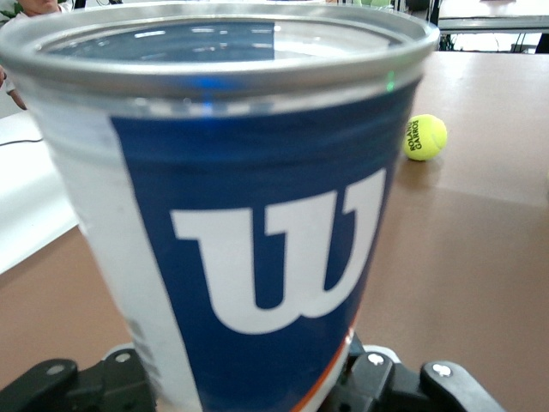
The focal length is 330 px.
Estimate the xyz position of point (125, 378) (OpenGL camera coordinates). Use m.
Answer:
(-0.045, -0.050, -0.099)

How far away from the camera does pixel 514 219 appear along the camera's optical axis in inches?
15.22

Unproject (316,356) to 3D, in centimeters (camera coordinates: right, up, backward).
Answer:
(1.0, -3.8, -8.7)

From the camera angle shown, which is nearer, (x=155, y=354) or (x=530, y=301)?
(x=155, y=354)

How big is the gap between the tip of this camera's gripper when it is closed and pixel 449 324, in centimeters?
20.4

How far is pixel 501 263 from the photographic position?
335mm

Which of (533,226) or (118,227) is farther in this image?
(533,226)

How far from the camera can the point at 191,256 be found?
0.062 metres

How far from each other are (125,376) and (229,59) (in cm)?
11.2

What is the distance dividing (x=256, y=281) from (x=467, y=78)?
0.949 meters

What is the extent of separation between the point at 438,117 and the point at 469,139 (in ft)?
0.352

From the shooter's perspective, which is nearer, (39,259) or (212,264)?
(212,264)

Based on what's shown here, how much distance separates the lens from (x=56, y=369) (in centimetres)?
10.2

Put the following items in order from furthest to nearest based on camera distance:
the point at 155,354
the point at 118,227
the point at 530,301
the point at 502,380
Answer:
the point at 530,301
the point at 502,380
the point at 155,354
the point at 118,227

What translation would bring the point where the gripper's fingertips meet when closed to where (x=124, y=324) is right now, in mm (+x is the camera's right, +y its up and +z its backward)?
(-136, -48, -153)

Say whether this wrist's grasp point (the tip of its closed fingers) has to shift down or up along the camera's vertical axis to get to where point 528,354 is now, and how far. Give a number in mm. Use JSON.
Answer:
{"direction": "down", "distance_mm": 51}

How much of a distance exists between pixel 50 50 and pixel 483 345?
32.8 centimetres

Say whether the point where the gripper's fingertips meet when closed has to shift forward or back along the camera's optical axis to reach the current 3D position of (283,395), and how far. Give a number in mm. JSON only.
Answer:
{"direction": "back", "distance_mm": 76}

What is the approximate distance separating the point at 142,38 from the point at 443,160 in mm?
499

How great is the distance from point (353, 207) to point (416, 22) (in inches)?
2.38

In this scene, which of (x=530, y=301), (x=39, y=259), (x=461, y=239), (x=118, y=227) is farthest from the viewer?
(x=39, y=259)

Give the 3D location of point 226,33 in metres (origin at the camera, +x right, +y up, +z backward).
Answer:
(-0.019, 0.066, -0.124)

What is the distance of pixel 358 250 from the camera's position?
7.7cm

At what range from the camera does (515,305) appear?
0.967 feet

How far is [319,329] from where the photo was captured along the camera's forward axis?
8.2 centimetres

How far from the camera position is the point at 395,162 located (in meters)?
0.074

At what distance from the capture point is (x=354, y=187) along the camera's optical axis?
6.7cm
